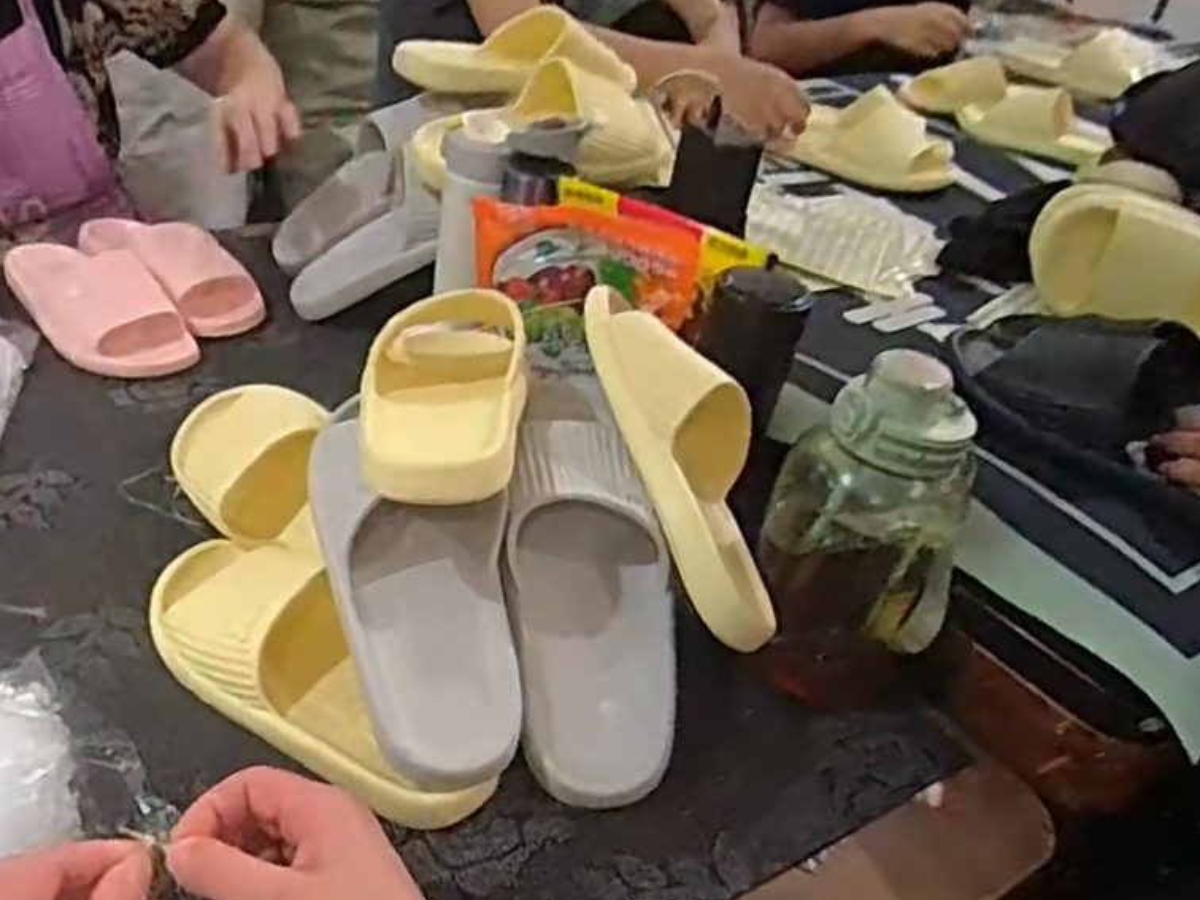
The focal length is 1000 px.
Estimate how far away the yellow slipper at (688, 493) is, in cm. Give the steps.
Edge pixels: (605, 286), (754, 651)
True span across the line of sight ≈ 24.0 cm
Apparent span = √((754 − 605)² + (651 − 286)²) = 394 px
Depth = focal length × true span ÷ apparent span = 1000 × 24.0 ÷ 394 = 60.9 cm
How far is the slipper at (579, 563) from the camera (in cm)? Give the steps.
Edge pixels: (560, 373), (615, 808)
True span across the line of sight ≈ 26.1 cm
Apparent span = √((615 − 560)² + (808 − 373)²) = 438 px
Depth = focal length × true span ÷ apparent span = 1000 × 26.1 ÷ 438 = 59.6 cm
